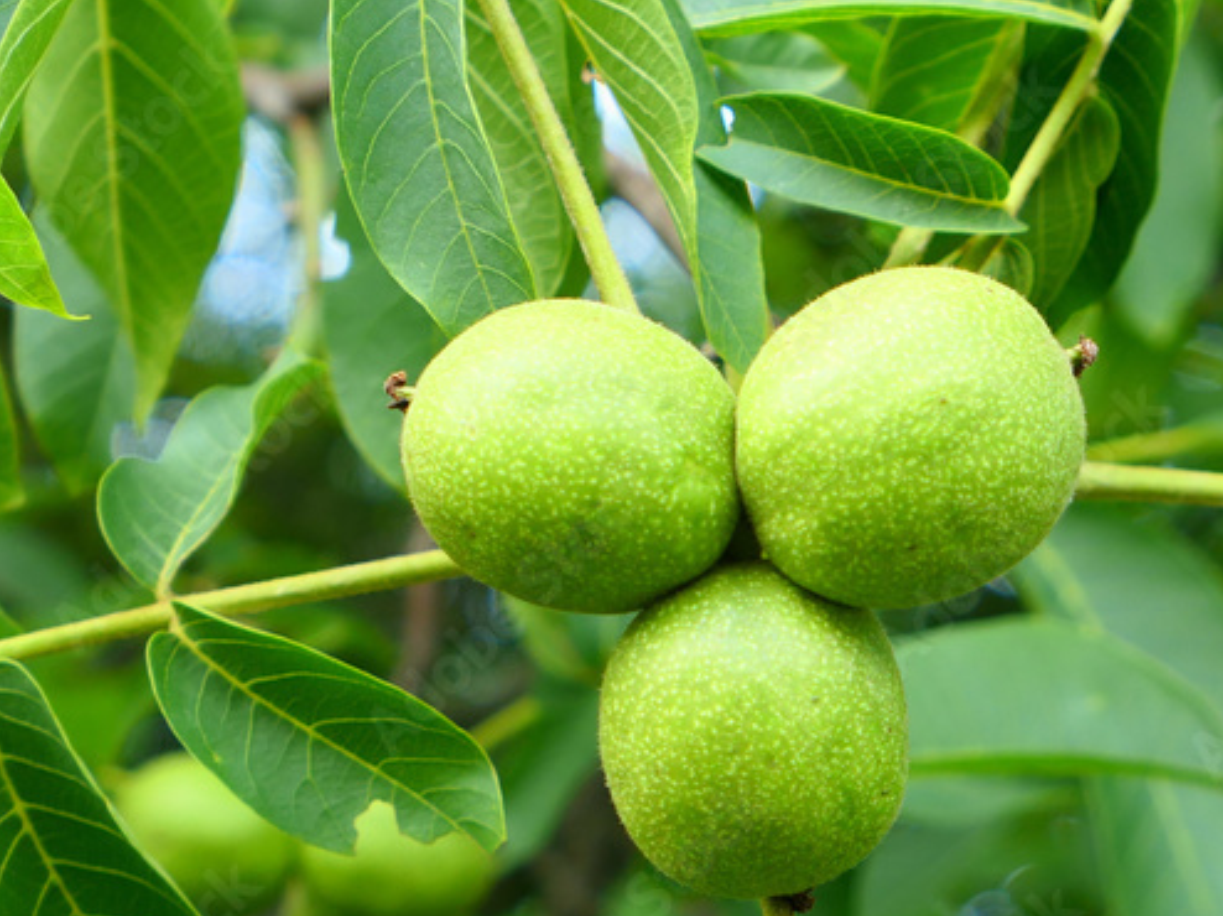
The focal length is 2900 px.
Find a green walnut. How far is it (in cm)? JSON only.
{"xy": [909, 436], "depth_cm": 35.3}
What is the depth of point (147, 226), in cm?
45.7
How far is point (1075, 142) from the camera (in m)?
0.42
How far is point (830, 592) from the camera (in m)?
0.36
